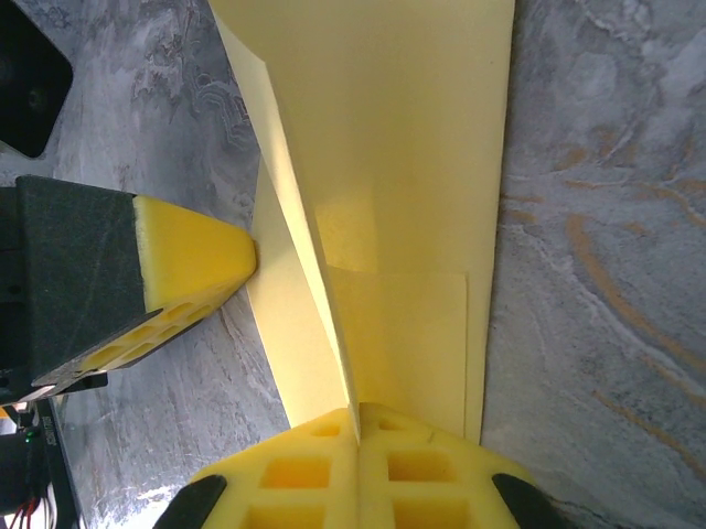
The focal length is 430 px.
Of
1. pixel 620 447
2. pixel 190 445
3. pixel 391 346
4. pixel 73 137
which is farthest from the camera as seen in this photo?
pixel 73 137

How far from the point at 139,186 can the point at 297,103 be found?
176 millimetres

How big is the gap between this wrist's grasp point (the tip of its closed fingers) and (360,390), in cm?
1.2

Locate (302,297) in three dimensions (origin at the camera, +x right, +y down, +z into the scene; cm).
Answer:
(-1.5, 1.0, 12.9)

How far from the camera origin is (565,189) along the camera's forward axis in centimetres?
7.6

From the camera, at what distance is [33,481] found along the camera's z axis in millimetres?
338

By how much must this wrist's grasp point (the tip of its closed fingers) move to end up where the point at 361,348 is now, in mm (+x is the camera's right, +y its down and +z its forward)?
(1, -15, 12)

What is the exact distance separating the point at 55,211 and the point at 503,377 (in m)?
0.126

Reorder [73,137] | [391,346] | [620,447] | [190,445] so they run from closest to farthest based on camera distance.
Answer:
[620,447], [391,346], [190,445], [73,137]

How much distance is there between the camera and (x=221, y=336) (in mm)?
164

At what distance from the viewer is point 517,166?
83mm

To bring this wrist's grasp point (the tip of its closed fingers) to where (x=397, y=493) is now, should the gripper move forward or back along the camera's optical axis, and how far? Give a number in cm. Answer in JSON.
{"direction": "back", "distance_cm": 3.4}

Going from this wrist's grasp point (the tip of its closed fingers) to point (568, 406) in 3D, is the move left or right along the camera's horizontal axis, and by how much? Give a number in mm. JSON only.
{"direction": "right", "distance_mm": 35}

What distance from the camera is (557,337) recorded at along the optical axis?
0.074 metres

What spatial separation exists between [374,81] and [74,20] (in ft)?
2.008

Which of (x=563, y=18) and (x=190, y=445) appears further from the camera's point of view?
(x=190, y=445)

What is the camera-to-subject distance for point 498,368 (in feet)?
0.269

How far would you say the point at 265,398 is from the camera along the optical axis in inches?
5.43

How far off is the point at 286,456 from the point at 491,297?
48 mm

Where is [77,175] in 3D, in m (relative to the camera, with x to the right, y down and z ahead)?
(-0.271, -0.087, 0.417)

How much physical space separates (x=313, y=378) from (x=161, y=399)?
0.116 metres

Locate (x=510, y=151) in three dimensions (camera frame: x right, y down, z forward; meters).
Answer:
(0.031, -0.022, 0.085)

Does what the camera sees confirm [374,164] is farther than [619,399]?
Yes

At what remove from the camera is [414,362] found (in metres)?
0.096

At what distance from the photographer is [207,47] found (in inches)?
8.13
